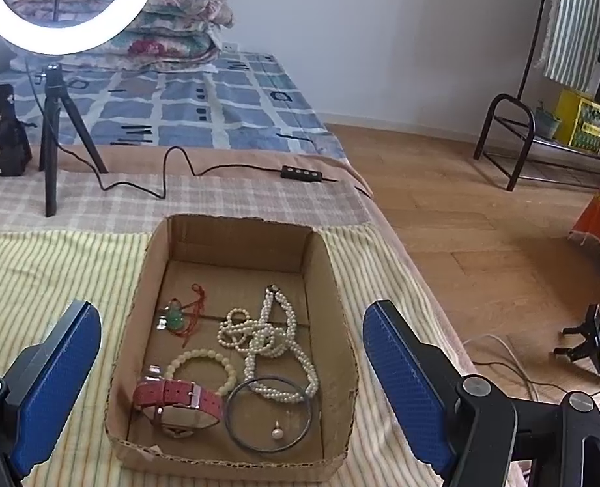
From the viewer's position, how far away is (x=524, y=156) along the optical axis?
5.125ft

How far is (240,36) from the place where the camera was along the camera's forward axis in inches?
59.90

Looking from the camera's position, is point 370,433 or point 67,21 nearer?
point 370,433

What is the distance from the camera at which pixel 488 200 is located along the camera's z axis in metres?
1.530

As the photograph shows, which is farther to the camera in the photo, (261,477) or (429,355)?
(261,477)

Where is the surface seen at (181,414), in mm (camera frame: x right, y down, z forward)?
(-81, 127, 265)

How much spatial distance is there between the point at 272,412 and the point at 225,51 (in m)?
1.510

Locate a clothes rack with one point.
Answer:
(591,38)

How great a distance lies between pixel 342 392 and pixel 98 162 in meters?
0.483

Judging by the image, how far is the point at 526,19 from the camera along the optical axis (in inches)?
65.90

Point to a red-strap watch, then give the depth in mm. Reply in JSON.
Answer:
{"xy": [177, 399], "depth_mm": 247}

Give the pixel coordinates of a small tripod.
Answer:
(591, 339)

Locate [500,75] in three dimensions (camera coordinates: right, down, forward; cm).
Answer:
(113.7, -85.9, 186.2)

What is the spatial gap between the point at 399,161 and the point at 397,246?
116.8 cm

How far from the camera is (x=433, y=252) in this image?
116.4cm

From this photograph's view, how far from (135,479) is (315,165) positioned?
59.4cm

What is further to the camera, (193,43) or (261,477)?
(193,43)

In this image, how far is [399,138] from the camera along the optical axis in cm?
189.7

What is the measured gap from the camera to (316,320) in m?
0.391

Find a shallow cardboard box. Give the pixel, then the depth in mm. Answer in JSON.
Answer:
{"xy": [333, 286], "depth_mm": 370}

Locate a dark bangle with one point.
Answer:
(271, 413)

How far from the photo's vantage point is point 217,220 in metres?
0.417

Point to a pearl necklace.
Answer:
[271, 339]
